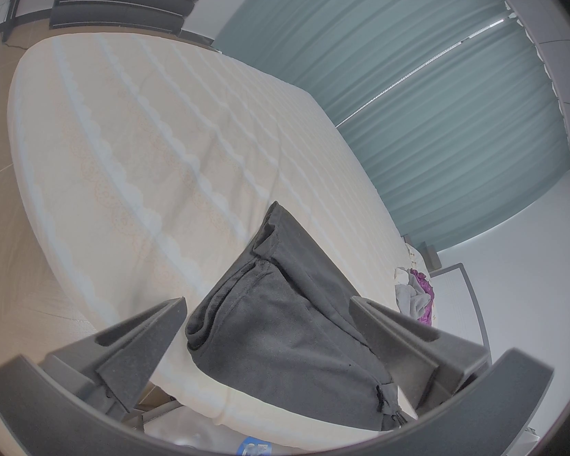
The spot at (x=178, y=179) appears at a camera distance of 16.2 centimetres.
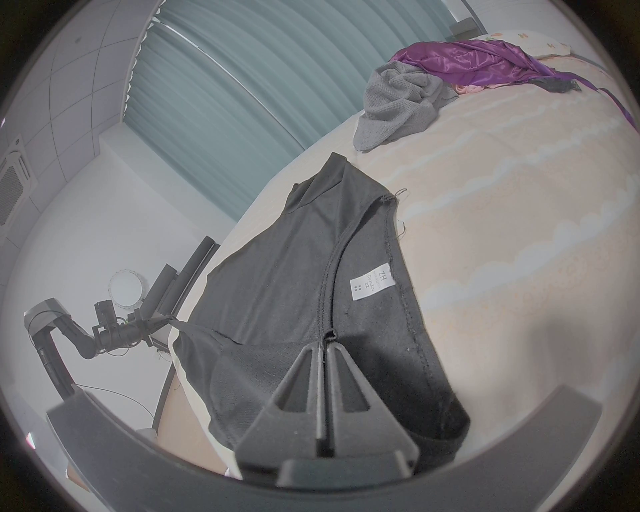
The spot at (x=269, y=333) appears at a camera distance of 15.1 centimetres.
